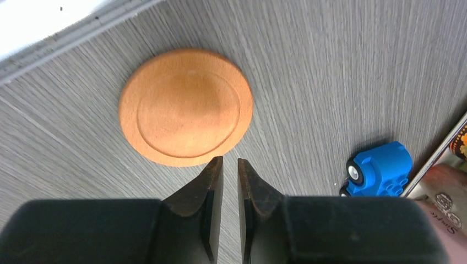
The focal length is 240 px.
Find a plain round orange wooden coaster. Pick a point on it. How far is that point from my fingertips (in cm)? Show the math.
Where the fingertips would meet: at (228, 162), depth ≈ 14.9 cm
Plain round orange wooden coaster: at (185, 107), depth ≈ 15.7 cm
Ahead = object depth - fingertip depth = 15.7 - 14.9 = 0.8 cm
Right of the fingertips ≈ -2.8 cm
Down from the fingertips ≈ -3.5 cm
Straight-line distance = √(ahead² + right² + down²) = √(0.8² + (-2.8)² + (-3.5)²) = 4.6 cm
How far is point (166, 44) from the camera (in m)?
0.138
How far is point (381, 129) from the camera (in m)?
0.244
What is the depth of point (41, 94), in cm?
13.3
